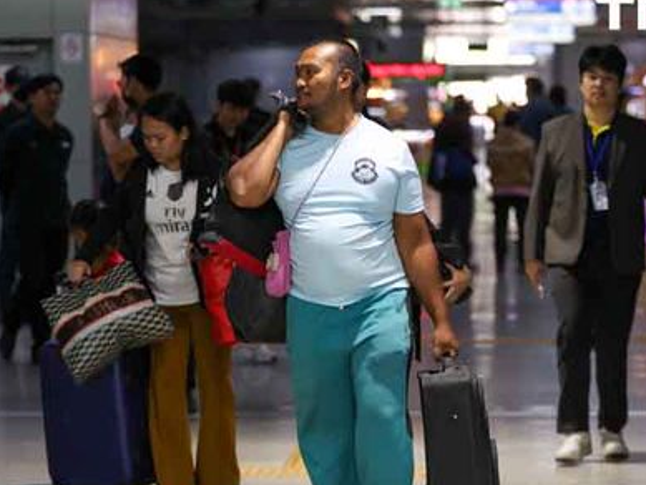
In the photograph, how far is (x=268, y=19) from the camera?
34785 mm

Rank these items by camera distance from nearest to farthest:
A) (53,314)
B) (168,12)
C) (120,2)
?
(53,314) < (120,2) < (168,12)

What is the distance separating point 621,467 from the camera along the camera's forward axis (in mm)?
10288

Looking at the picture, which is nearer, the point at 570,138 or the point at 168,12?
the point at 570,138

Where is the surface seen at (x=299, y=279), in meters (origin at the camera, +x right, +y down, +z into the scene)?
(-0.07, 0.12, 7.53)

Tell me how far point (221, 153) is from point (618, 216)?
13.2 ft

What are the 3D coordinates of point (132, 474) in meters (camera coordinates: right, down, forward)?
(-0.74, 0.90, 9.20)

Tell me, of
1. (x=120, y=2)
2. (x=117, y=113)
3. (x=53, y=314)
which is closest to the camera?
(x=53, y=314)

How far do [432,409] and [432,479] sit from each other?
9.0 inches

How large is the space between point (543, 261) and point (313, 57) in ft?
10.1

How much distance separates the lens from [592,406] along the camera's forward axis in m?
12.6

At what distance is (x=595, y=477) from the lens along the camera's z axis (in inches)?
394

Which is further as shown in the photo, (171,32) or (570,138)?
(171,32)

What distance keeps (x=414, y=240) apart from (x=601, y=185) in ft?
9.36

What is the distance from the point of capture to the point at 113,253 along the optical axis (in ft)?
31.5

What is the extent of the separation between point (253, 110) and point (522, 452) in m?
3.85

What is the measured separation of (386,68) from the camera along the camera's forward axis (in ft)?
150

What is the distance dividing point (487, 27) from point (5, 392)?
106 feet

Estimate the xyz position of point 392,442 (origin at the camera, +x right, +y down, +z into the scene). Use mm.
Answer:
(218, 626, 7451)

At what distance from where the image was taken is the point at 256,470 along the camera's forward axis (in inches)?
405

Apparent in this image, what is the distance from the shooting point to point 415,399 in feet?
43.2

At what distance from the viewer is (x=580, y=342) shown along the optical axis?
10322 millimetres
